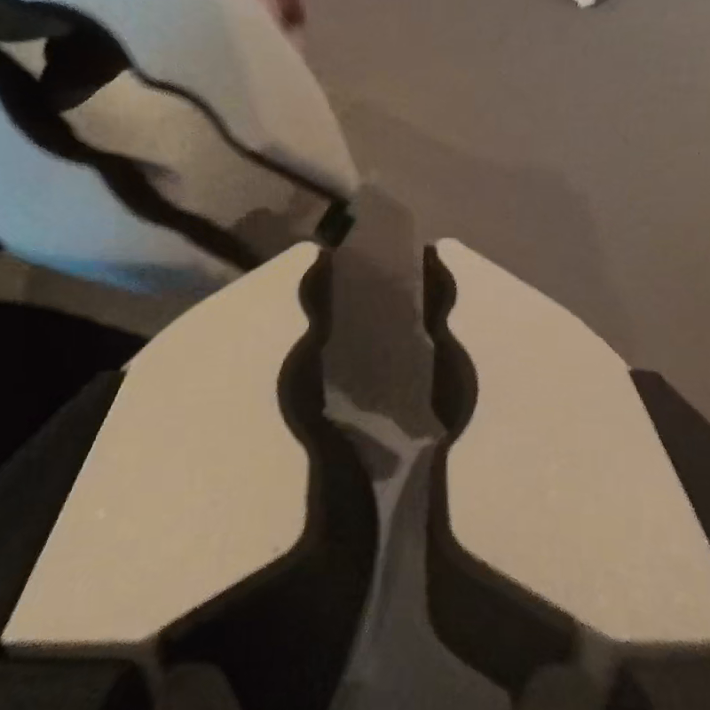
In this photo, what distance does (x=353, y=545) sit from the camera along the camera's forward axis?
192 mm

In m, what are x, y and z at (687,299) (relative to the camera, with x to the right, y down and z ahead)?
(0.098, -0.017, 0.205)

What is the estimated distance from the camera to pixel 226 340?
10.1 centimetres

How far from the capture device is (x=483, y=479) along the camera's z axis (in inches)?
3.16

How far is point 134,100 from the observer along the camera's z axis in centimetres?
28.9

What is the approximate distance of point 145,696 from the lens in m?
0.067

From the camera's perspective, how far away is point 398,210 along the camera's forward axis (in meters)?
0.240

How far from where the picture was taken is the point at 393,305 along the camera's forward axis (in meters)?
0.227

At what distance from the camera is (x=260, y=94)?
0.126 m

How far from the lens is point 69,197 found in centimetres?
13.7
